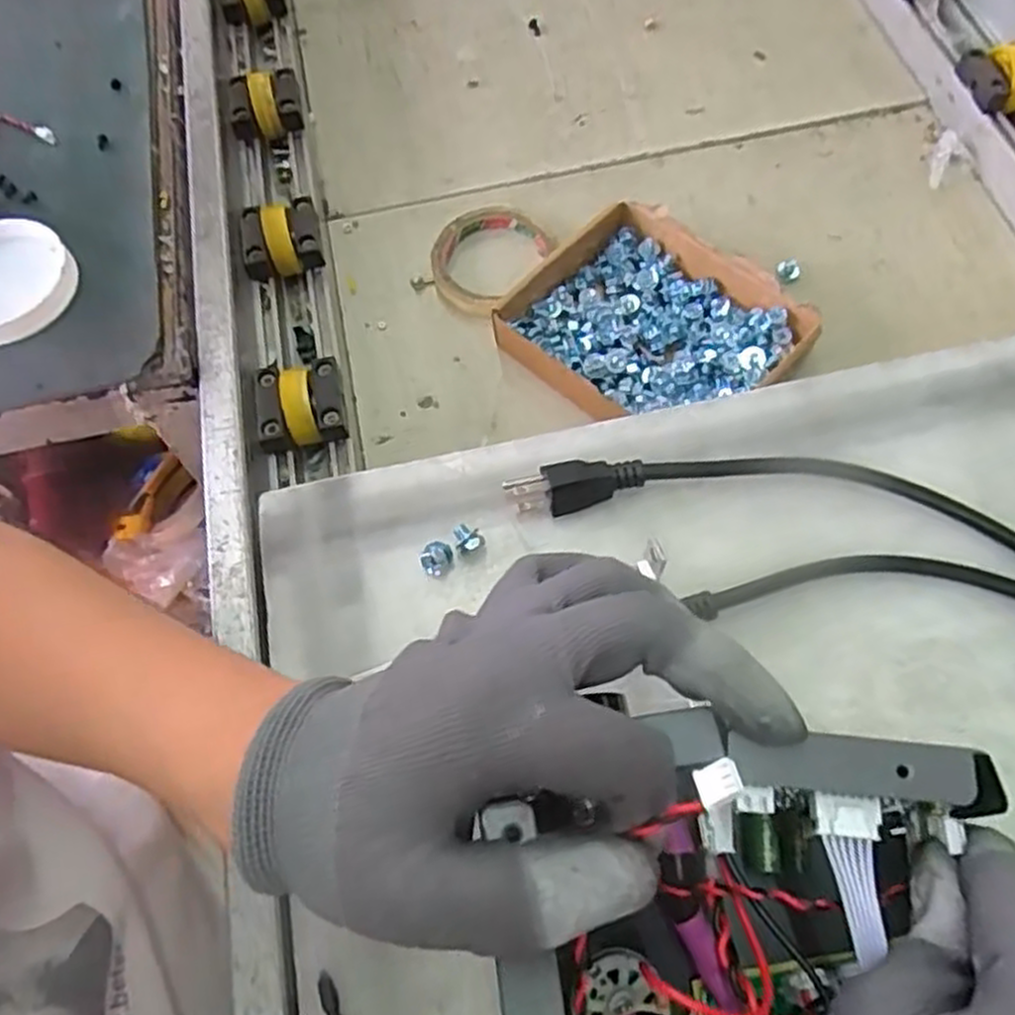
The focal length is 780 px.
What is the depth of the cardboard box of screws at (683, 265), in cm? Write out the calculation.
Edges: (582, 231), (781, 381)
True span ~ 17.1 cm
Apparent span = sqrt((781 - 582)**2 + (381 - 231)**2) = 249 px
Depth = focal length * true span / apparent span = 780 * 17.1 / 249 = 53.6 cm
